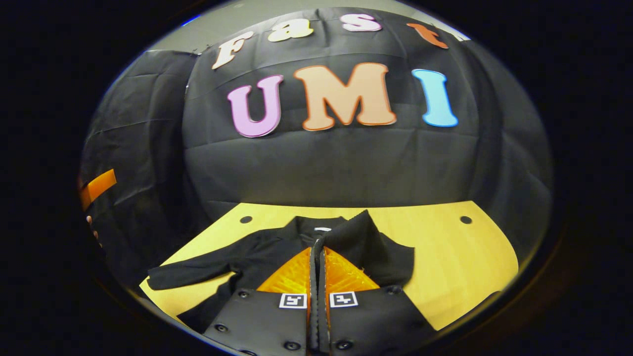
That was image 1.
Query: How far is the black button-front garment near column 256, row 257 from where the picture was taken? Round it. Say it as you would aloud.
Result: Thirty-nine centimetres
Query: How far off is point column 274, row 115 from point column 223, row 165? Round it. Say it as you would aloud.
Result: Forty centimetres
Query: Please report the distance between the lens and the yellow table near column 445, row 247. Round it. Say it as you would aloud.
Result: Thirty-three centimetres
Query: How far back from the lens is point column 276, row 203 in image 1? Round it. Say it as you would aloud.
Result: Seventy-six centimetres
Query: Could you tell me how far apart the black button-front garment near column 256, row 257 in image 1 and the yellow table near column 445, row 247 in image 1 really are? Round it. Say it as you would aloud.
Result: Fifty-five centimetres
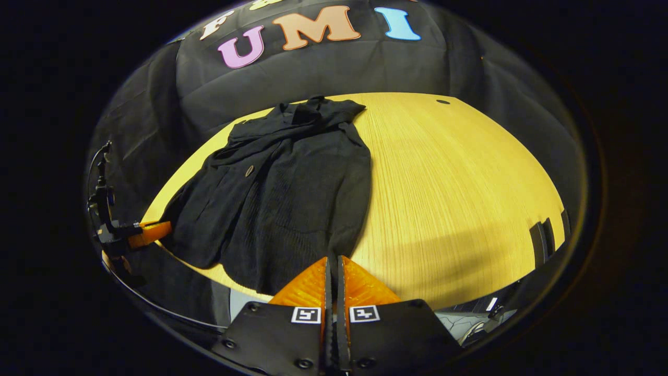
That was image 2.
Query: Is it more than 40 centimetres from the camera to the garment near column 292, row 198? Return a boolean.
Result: False
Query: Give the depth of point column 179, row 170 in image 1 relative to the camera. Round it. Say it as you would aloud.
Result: Seventy-seven centimetres
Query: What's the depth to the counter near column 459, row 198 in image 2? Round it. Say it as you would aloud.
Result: Eighteen centimetres
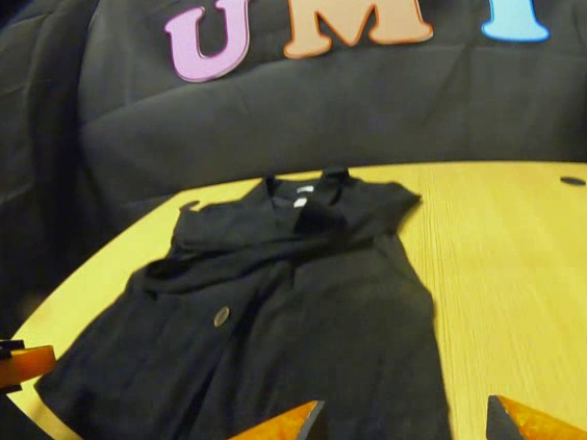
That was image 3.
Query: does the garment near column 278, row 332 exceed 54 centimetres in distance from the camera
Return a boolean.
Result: False
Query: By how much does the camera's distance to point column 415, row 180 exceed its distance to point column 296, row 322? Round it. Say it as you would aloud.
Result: Thirty-six centimetres
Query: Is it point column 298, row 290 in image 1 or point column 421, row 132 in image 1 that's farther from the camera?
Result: Point column 421, row 132 in image 1
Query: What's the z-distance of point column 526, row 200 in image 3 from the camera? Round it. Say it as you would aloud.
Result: Forty-eight centimetres
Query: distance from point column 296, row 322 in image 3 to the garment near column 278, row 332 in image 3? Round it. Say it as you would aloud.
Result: Two centimetres
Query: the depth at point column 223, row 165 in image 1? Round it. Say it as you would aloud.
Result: Seventy-four centimetres
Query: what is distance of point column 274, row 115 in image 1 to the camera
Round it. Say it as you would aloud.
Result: Sixty centimetres
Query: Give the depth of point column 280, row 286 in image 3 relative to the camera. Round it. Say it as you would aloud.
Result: Thirty-seven centimetres
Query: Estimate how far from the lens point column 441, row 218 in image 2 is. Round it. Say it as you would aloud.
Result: Seventeen centimetres
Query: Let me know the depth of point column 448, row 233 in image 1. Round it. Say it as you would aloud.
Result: Thirty-eight centimetres
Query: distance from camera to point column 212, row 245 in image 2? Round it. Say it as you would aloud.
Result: Nineteen centimetres
